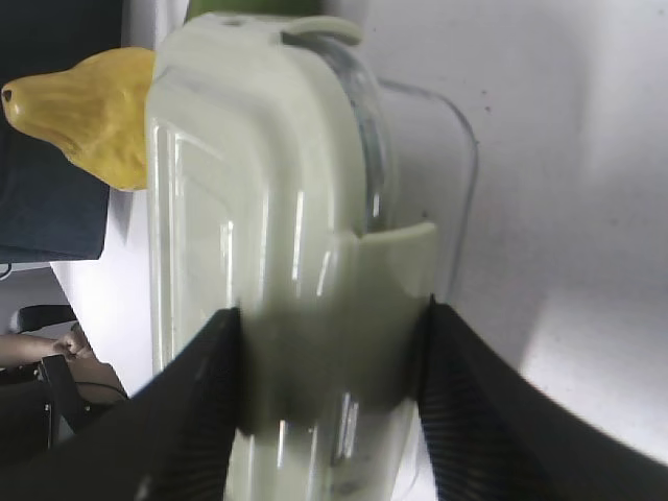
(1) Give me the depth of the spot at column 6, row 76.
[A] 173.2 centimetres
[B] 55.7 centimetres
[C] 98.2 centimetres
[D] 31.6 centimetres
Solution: [D]
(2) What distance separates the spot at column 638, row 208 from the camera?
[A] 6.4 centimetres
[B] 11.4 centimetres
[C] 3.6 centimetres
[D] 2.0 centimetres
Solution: [B]
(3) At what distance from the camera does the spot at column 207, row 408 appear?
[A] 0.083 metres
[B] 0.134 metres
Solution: [A]
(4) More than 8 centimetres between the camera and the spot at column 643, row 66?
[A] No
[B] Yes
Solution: [B]
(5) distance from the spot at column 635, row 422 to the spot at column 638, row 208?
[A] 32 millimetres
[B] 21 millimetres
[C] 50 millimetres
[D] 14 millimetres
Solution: [C]
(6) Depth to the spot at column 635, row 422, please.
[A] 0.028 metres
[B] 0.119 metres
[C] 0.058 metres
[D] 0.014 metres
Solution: [B]
